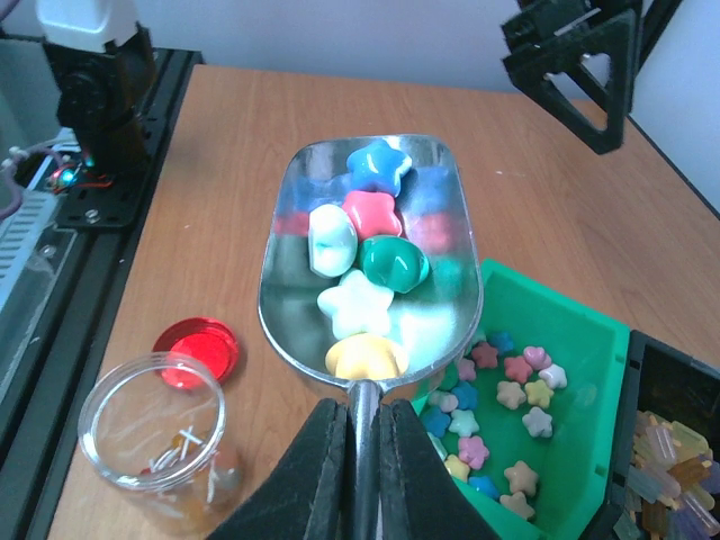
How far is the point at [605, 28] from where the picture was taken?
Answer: Close to 233 millimetres.
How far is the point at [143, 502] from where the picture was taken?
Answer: Close to 224 millimetres.
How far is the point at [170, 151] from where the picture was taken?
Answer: Close to 515 millimetres.
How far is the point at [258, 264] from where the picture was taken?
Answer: Close to 424 millimetres.
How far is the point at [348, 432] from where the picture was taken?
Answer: Close to 84 millimetres.
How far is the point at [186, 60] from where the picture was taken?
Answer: Close to 669 millimetres.
